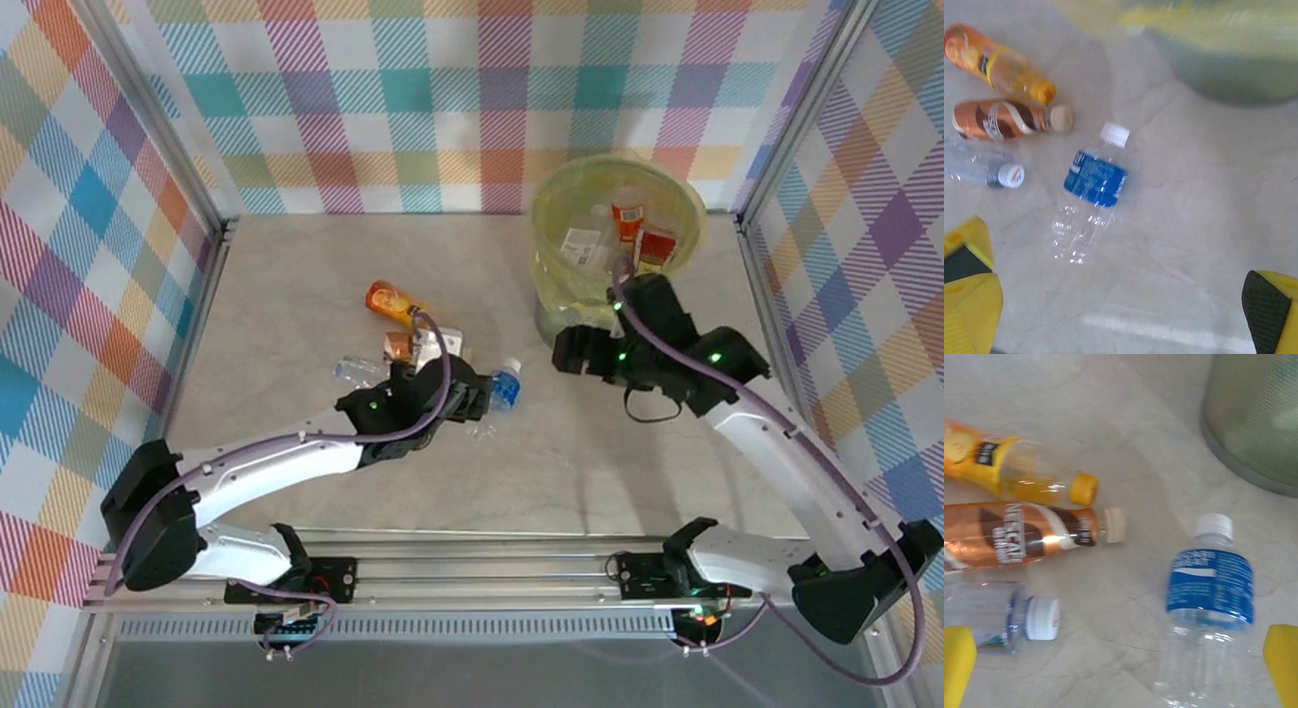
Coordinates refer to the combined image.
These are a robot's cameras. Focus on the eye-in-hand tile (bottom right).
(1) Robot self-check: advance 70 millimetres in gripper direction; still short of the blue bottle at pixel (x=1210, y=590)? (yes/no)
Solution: Yes
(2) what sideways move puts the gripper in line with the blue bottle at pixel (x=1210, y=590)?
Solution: 6.3 centimetres right
